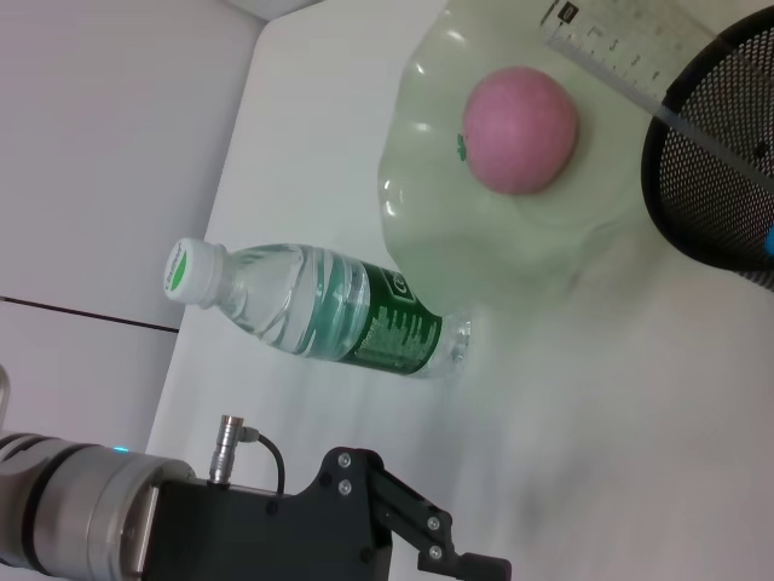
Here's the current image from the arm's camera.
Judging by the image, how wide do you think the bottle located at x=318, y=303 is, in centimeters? Just about 6 cm.
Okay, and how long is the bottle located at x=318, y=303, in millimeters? Looks like 177 mm.
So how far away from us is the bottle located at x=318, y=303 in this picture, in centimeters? Somewhere near 38 cm.
